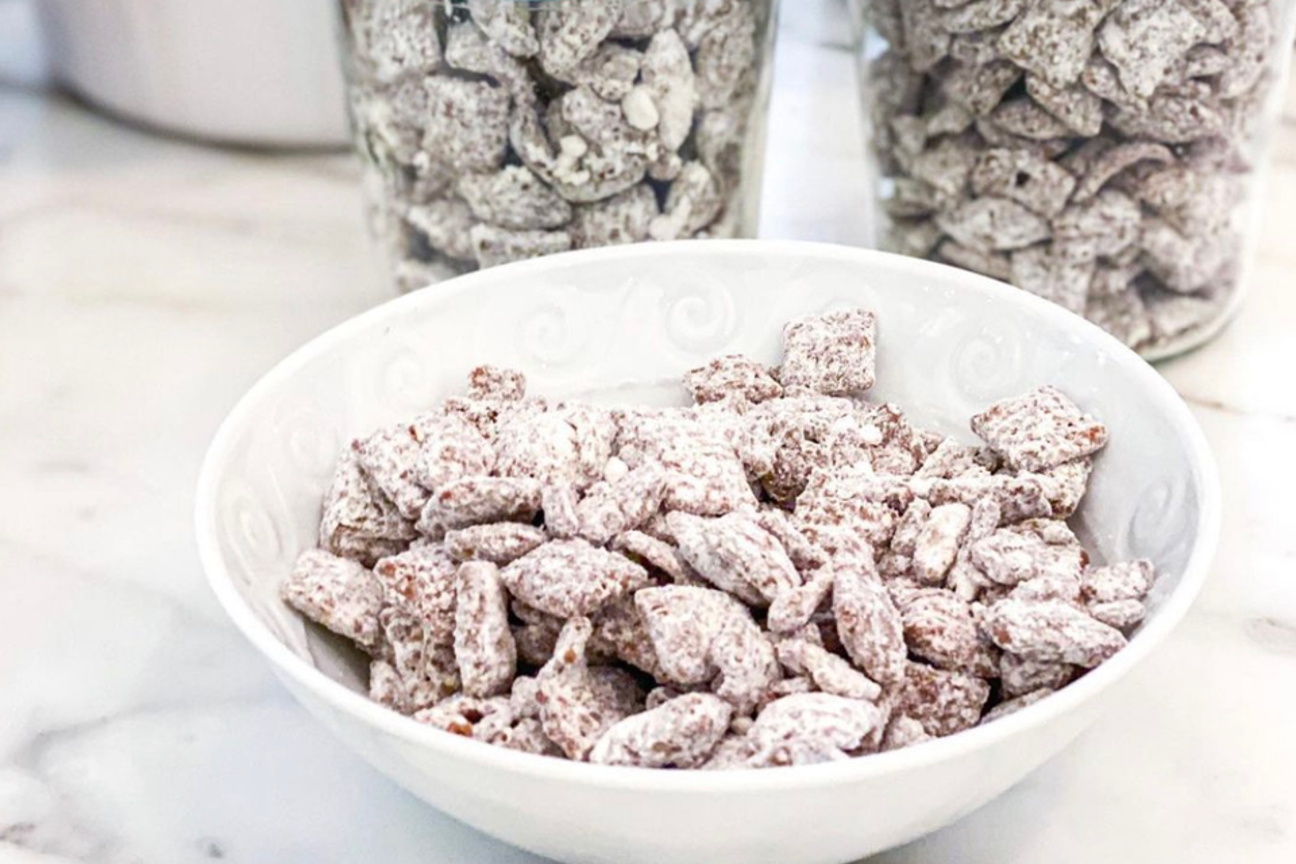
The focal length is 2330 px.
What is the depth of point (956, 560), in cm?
45.5
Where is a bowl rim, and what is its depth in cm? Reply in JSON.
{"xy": [770, 775], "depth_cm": 38.4}
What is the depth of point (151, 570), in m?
0.543
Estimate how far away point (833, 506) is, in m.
0.465
